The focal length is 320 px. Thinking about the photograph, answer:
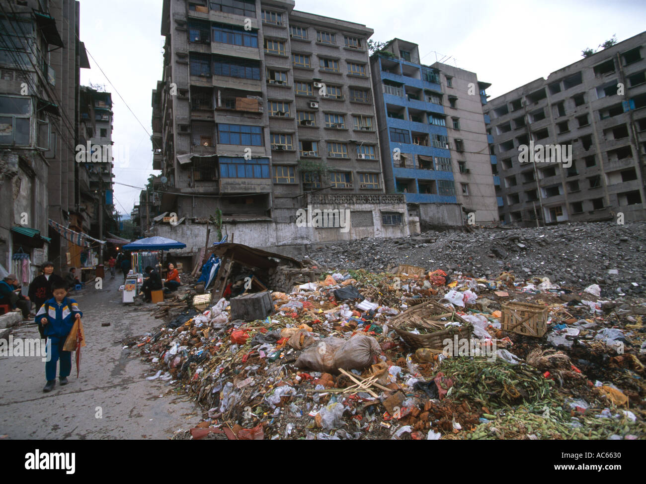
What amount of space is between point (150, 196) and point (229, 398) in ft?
124

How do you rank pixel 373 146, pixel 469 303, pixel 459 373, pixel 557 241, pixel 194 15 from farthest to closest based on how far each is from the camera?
pixel 373 146, pixel 194 15, pixel 557 241, pixel 469 303, pixel 459 373

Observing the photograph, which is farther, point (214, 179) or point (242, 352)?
point (214, 179)

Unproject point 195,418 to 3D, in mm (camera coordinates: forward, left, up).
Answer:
(3816, 1517, -2093)

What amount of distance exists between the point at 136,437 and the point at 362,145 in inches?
1182

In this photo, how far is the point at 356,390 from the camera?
3.42 m

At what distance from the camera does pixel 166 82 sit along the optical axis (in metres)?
29.1

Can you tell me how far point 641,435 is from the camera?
2580mm

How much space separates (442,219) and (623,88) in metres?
22.7

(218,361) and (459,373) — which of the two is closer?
(459,373)

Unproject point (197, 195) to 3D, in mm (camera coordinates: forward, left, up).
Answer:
(23719, 9315, 3454)

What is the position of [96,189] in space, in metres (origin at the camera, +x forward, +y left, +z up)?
(36.88, 26.02, 6.06)

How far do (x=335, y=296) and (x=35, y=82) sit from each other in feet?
52.9

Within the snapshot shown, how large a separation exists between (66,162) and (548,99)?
4663cm

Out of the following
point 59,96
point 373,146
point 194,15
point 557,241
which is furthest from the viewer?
point 373,146

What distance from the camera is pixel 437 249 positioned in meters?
13.8

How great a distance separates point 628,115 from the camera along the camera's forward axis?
103ft

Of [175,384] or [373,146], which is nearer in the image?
[175,384]

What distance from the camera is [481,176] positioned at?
121ft

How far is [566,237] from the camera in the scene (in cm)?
1295

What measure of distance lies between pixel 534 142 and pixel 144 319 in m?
44.2

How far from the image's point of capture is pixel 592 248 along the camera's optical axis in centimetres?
1148

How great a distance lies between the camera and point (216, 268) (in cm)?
1255
